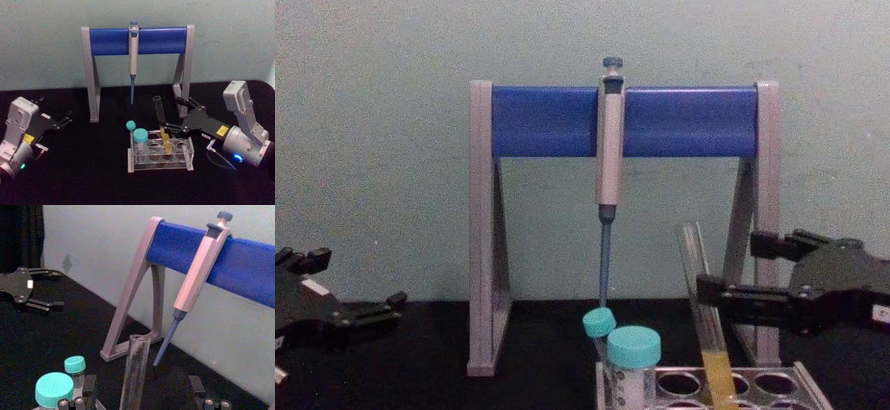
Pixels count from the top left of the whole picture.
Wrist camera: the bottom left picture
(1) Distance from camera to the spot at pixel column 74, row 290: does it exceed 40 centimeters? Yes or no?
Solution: yes
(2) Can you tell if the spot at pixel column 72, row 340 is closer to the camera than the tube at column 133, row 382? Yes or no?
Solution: no
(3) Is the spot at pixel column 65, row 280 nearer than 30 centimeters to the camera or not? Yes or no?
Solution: no
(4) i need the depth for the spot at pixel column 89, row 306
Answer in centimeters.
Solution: 64.8 centimeters
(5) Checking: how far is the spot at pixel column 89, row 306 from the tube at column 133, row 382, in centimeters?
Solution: 47.9 centimeters
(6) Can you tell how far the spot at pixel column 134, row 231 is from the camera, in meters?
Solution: 0.569 meters
